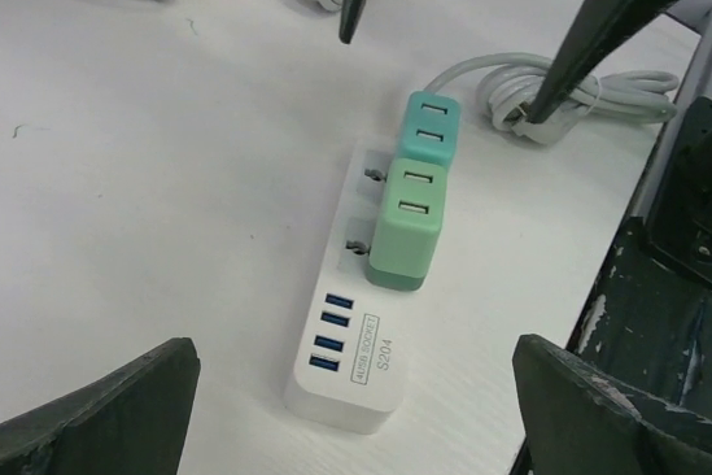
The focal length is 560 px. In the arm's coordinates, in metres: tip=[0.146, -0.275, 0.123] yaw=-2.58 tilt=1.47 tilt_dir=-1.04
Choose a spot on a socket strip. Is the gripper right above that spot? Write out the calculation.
Socket strip: pixel (344, 387)
Where the gripper would land: (301, 465)
Gap right in the picture ≈ 0.013 m
Gap up in the picture ≈ 0.024 m
Picture right, in the arm's axes = (cos(yaw), sin(yaw)) = (cos(-2.58), sin(-2.58)) = (-0.846, -0.533)
Picture up, in the arm's axes = (-sin(yaw), cos(yaw)) = (0.533, -0.846)
Move = gap right × picture right + gap up × picture up = 0.013 × (-0.846, -0.533) + 0.024 × (0.533, -0.846) = (0.002, -0.027) m
Goal = tip + move = (0.146, -0.275) + (0.002, -0.027) = (0.148, -0.302) m
Length of the move = √(0.002² + (-0.027)²) = 0.027 m
Lined up (within 0.02 m)? 0.027 ≥ 0.02, so no
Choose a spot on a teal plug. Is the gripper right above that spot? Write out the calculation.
Teal plug: pixel (432, 117)
Where the gripper would land: (301, 465)
Gap right in the picture ≈ 0.044 m
Gap up in the picture ≈ 0.140 m
Picture right, in the arm's axes = (cos(yaw), sin(yaw)) = (cos(-2.58), sin(-2.58)) = (-0.846, -0.533)
Picture up, in the arm's axes = (-sin(yaw), cos(yaw)) = (0.533, -0.846)
Move = gap right × picture right + gap up × picture up = 0.044 × (-0.846, -0.533) + 0.140 × (0.533, -0.846) = (0.037, -0.142) m
Goal = tip + move = (0.146, -0.275) + (0.037, -0.142) = (0.183, -0.417) m
Length of the move = √(0.037² + (-0.142)²) = 0.147 m
Lined up (within 0.02 m)? 0.147 ≥ 0.02, so no
